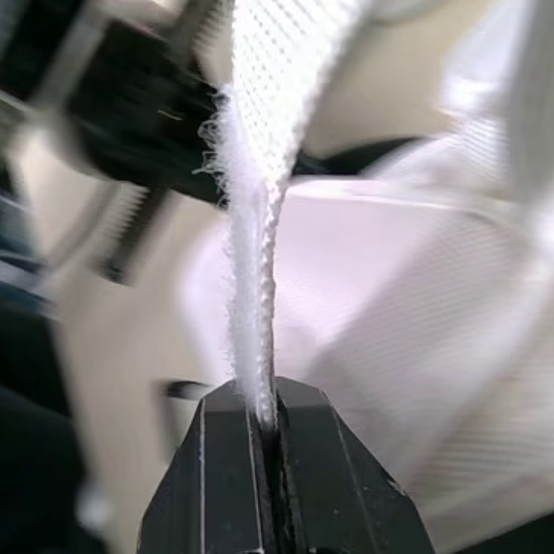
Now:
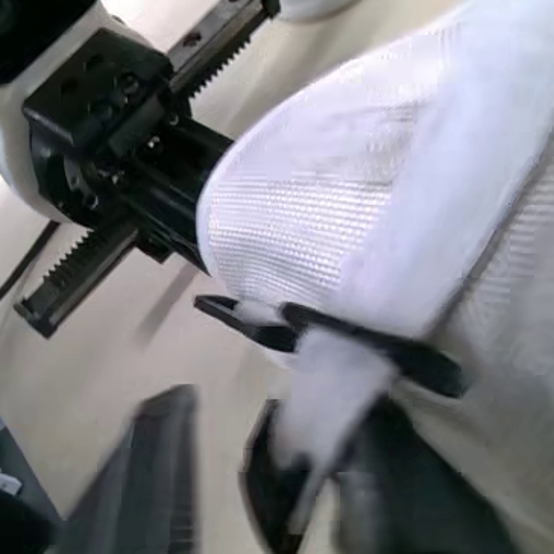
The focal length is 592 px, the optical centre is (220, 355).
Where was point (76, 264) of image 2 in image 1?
moved
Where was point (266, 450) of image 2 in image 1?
on the gripper
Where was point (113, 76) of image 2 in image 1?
moved
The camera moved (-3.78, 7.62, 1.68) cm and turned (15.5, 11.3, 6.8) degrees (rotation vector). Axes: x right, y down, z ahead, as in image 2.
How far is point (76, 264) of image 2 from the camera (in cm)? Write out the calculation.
In image 1: it moved, so can't triangulate
Estimated depth ≈ 17.0 cm
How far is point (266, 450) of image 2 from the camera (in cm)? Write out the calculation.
In image 1: it moves with the camera, so can't triangulate
Estimated depth ≈ 8.3 cm
